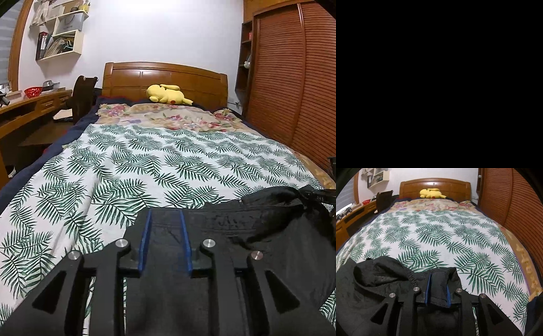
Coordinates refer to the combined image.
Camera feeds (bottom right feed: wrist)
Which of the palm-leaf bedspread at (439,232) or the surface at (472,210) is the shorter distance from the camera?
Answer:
The palm-leaf bedspread at (439,232) is closest.
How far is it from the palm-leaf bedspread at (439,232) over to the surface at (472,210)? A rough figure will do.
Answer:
I'd say 71 centimeters.
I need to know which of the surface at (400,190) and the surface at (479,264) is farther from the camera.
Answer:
The surface at (400,190) is further.
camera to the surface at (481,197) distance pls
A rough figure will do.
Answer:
92 centimeters or so.
